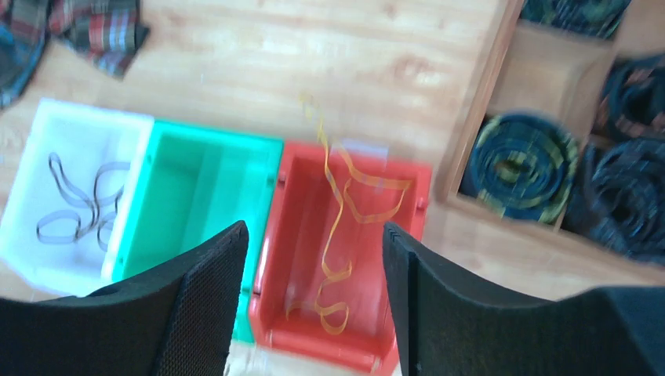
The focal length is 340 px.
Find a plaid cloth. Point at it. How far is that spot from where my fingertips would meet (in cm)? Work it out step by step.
Where the fingertips would meet: pixel (315, 230), depth ≈ 14.9 cm
Plaid cloth: pixel (518, 176), depth ≈ 27.3 cm
Ahead = object depth − fingertip depth = 27.3 − 14.9 = 12.4 cm
Right of the fingertips ≈ 16.0 cm
Down from the fingertips ≈ -2.7 cm
Straight-line distance = √(ahead² + right² + down²) = √(12.4² + 16.0² + (-2.7)²) = 20.4 cm
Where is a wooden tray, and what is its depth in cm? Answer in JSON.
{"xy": [557, 64], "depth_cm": 32.5}
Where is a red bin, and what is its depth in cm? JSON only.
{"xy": [361, 348], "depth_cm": 27.6}
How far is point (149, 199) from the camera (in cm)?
29.2
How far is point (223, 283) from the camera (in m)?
0.112
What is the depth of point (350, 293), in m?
0.322
